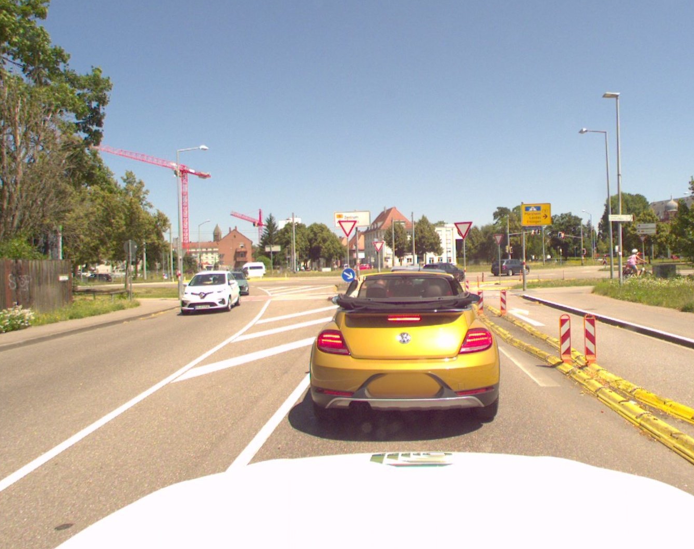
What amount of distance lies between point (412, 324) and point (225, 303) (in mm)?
16043

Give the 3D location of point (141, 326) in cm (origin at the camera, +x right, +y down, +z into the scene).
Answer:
(-609, 152, 1633)

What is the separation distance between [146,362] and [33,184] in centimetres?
1304

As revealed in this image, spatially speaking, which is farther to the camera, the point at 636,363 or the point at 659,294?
the point at 659,294

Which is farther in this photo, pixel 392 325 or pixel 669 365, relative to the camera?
pixel 669 365

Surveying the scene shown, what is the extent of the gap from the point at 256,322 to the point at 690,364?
1116 cm

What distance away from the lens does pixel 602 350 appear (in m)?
8.17

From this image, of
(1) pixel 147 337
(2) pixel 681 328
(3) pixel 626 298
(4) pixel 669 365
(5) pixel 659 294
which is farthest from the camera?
(3) pixel 626 298

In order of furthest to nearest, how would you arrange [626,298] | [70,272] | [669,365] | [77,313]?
[70,272] > [77,313] > [626,298] > [669,365]

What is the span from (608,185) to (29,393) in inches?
1269

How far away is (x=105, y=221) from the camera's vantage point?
125 feet

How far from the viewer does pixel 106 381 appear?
772 cm

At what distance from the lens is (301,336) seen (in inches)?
440

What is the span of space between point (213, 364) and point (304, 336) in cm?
300

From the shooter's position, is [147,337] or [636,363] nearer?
[636,363]

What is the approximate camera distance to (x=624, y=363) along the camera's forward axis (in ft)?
23.3

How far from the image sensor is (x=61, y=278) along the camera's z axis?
19.2 metres

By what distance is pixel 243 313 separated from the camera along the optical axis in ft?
61.4

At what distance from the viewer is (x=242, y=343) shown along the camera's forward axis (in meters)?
10.7

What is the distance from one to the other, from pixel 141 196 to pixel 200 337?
3019 cm

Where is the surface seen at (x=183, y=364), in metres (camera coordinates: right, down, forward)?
(-2.60, 1.45, 8.71)

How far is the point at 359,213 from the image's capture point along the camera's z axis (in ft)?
84.4

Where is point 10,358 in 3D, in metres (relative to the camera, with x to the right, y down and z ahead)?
(-6.53, 1.61, 10.92)
